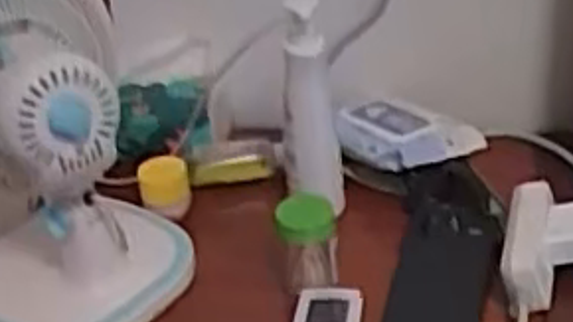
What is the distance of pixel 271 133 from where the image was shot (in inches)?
44.02

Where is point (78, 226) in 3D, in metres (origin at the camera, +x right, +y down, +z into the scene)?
(-0.167, 0.052, 0.922)

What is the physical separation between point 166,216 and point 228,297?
0.118 m

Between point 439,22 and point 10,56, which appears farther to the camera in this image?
point 439,22

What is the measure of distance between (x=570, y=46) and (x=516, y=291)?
36.7 centimetres

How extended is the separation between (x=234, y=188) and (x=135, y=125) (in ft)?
0.411

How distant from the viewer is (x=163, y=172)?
3.399 ft

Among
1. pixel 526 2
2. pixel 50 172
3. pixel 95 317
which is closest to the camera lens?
pixel 50 172

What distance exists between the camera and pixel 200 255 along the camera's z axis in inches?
39.25

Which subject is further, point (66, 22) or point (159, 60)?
point (159, 60)

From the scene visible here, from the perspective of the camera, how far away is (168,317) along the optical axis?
3.035 feet

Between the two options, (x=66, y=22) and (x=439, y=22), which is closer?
(x=66, y=22)

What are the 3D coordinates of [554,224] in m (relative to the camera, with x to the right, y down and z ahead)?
(0.218, 0.052, 0.911)

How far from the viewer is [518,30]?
3.651 feet

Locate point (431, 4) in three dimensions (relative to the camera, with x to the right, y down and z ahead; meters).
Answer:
(0.150, -0.162, 1.163)

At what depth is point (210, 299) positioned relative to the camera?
0.938 meters

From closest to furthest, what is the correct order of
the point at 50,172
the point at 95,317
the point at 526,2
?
1. the point at 50,172
2. the point at 95,317
3. the point at 526,2

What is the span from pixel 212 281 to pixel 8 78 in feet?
0.815

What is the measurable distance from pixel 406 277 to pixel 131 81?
341 millimetres

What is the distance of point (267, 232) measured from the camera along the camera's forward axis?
99.6cm

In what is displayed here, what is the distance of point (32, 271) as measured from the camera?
97.8cm

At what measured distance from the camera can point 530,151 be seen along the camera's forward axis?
3.399ft

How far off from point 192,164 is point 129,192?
0.068m
